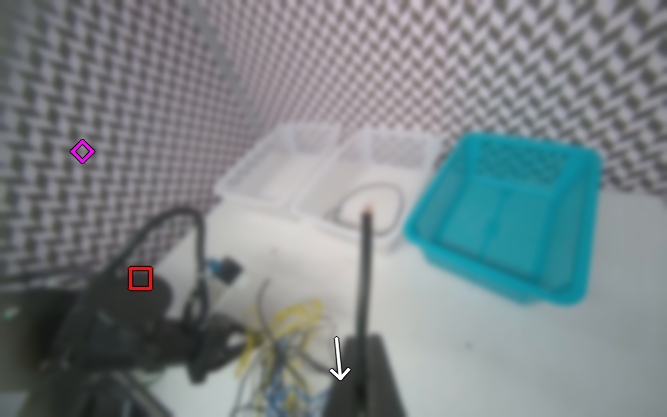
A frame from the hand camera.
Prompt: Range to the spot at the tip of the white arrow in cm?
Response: 6.8 cm

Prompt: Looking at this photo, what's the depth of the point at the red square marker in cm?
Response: 25.8 cm

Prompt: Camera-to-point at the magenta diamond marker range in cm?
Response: 53.5 cm

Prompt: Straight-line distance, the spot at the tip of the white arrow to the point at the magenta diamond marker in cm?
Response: 79.5 cm

